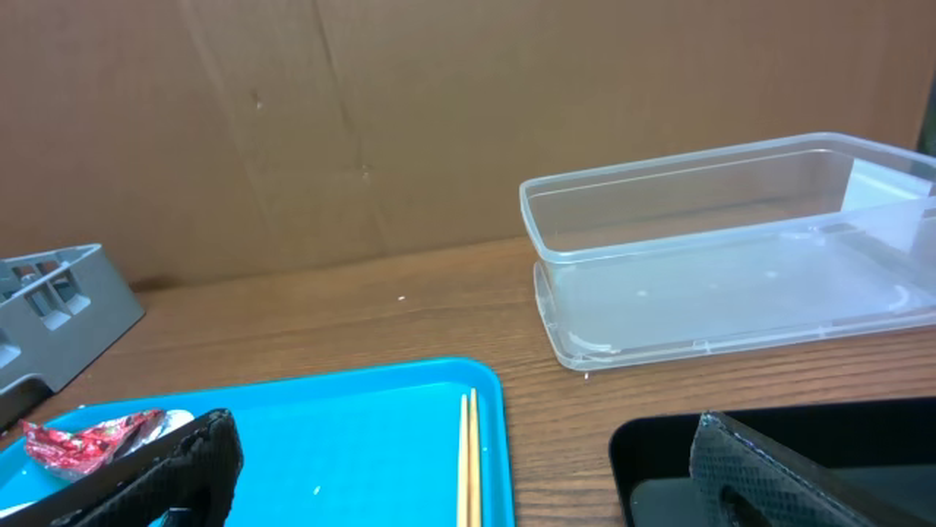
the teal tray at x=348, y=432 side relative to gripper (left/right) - Left
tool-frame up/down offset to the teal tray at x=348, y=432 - 19 centimeters down
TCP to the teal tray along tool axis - 20 centimeters
